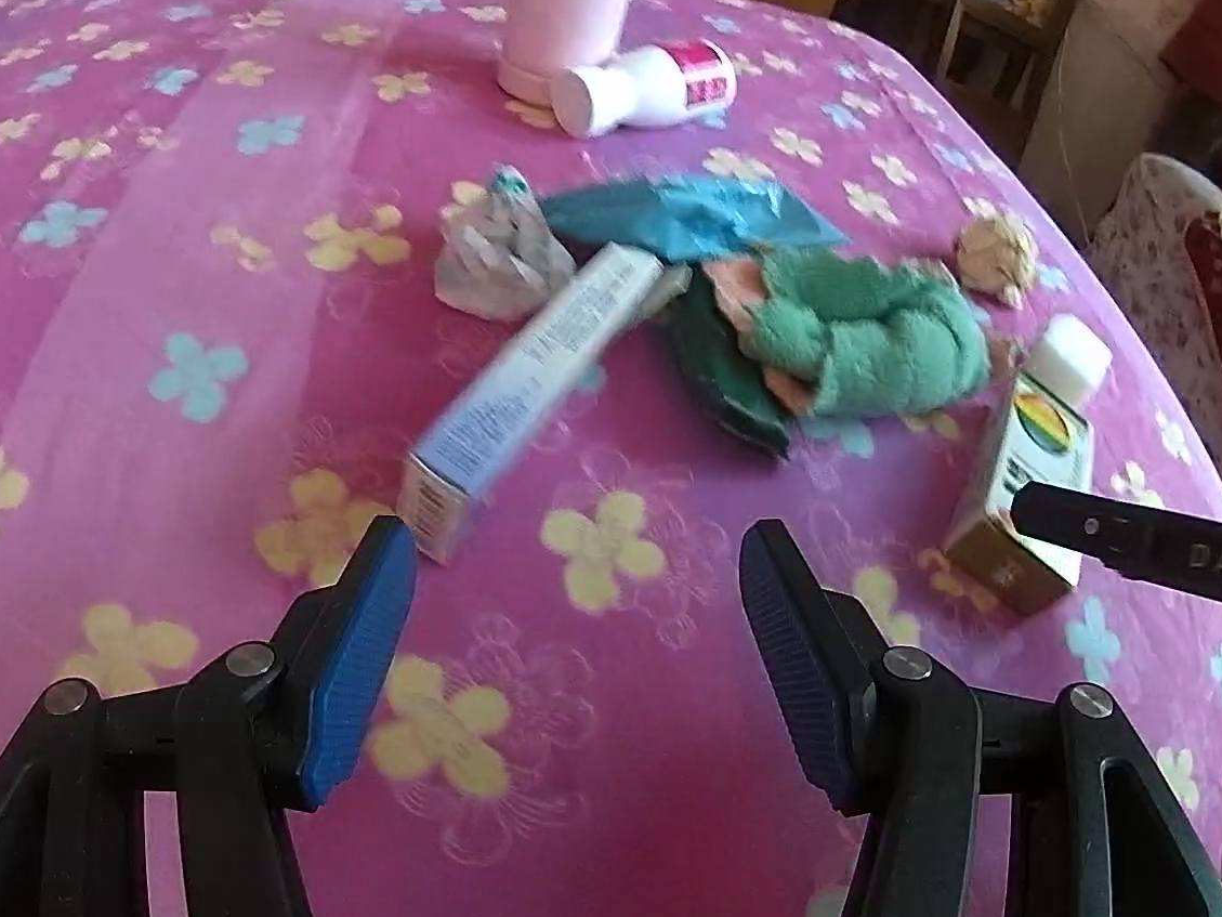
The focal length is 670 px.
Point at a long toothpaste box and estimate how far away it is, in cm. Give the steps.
Location: (498, 415)
Opposite edges: (488, 366), (550, 413)
Size in pixels = sqrt((550 - 488)^2 + (413 - 366)^2) = 78 px
Real size ≈ 2.0 cm
Depth = focal length * real size / size in pixels = 670 * 2.0 / 78 = 17.2 cm
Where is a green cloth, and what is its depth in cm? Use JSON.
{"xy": [883, 342], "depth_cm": 22.6}
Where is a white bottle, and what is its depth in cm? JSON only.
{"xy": [667, 82], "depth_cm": 34.7}
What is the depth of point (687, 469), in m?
0.220
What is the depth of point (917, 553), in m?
0.213
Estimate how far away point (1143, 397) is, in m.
0.319
